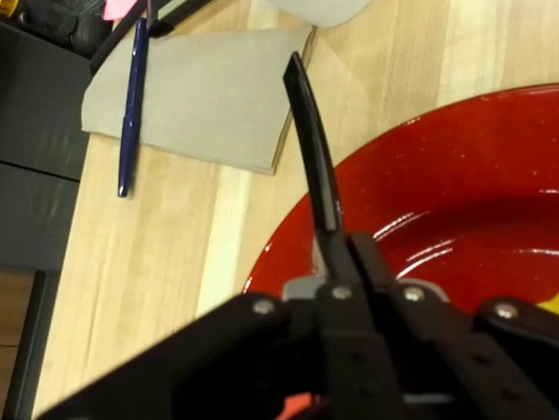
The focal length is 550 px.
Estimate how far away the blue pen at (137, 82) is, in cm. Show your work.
Real size: about 13.9 cm
Opposite edges: (123, 196), (145, 19)
Size in pixels = sqrt((145 - 123)^2 + (196 - 19)^2) = 178 px
Distance = focal length * real size / size in pixels = 550 * 13.9 / 178 = 42.9 cm
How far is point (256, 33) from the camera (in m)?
0.328
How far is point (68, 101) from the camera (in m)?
2.425
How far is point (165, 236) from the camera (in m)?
0.353
